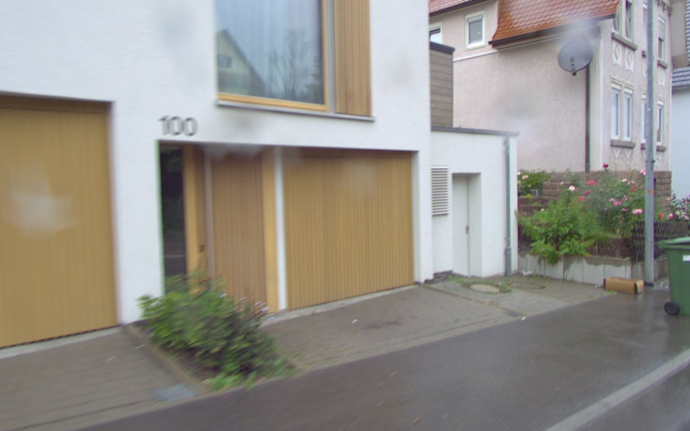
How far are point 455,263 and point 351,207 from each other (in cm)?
322

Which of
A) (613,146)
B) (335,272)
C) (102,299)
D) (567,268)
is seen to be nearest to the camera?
(102,299)

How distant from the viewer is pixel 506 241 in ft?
38.6

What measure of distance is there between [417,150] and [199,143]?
4.37m

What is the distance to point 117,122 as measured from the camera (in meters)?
5.33

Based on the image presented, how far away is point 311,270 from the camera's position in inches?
306

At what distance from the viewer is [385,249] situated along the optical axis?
8.84m

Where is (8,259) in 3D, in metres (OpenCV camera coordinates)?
(-3.11, 0.39, 4.66)

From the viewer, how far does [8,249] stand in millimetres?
4662

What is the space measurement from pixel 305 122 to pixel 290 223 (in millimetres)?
1403

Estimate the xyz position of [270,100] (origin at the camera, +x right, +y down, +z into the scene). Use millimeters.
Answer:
(-980, -1451, 6843)

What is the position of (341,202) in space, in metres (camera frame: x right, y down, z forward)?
(-0.07, -0.20, 8.12)

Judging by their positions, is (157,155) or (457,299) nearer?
(157,155)

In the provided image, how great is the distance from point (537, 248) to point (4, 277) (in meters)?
10.5

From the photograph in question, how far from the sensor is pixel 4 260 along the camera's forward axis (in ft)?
15.2

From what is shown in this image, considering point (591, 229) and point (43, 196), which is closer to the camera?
point (43, 196)

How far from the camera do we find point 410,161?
30.3ft

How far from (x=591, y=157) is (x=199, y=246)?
12.4 m

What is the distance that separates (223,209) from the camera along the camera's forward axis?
6.62m

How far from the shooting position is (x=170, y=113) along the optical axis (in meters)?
5.63

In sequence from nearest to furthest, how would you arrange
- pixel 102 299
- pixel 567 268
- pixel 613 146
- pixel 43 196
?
pixel 43 196, pixel 102 299, pixel 567 268, pixel 613 146

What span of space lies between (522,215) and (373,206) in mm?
5102

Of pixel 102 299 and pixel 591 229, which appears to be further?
pixel 591 229
